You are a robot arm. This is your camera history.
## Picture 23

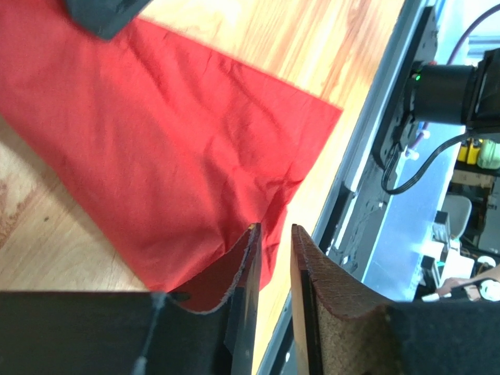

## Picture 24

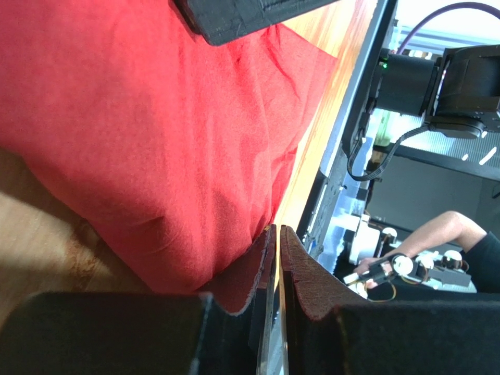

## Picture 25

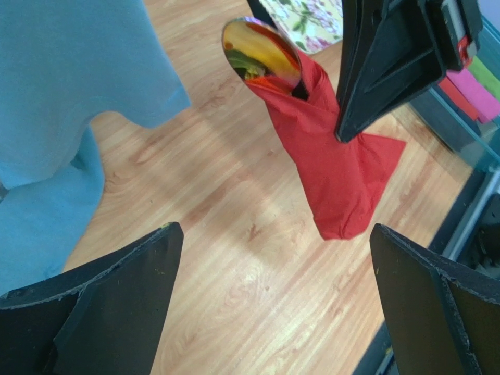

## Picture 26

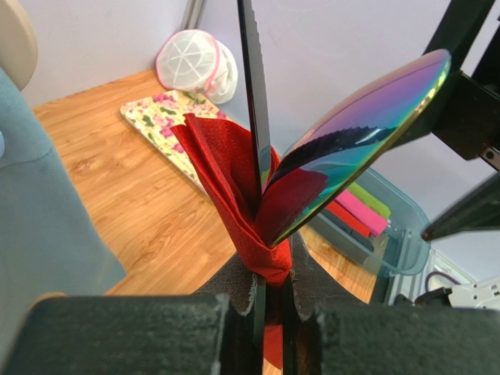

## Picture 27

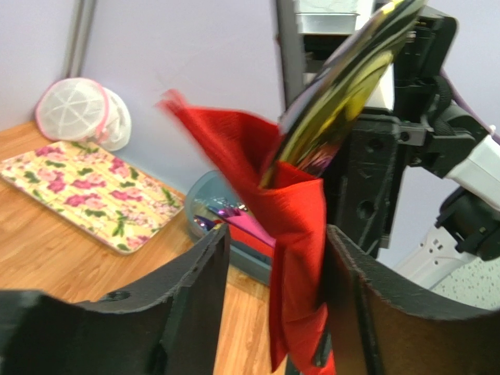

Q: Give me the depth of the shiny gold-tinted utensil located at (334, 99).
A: approx. 119 mm
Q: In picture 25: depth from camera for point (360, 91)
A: approx. 214 mm
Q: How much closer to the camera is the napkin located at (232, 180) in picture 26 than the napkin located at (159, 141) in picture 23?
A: 44 mm
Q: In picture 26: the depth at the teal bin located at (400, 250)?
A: approx. 768 mm
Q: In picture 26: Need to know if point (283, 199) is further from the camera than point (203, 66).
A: no
